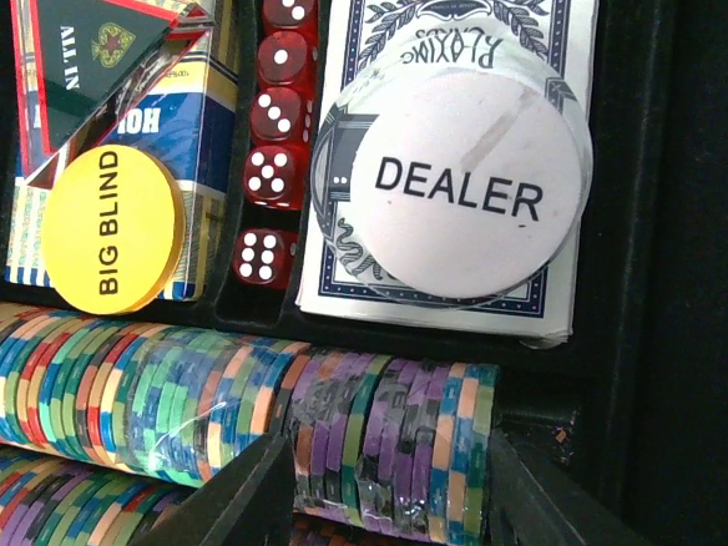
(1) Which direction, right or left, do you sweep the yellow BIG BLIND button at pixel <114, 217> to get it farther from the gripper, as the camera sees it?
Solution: Left.
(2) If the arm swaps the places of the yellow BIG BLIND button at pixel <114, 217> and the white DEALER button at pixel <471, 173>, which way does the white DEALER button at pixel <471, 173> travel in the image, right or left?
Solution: Left.
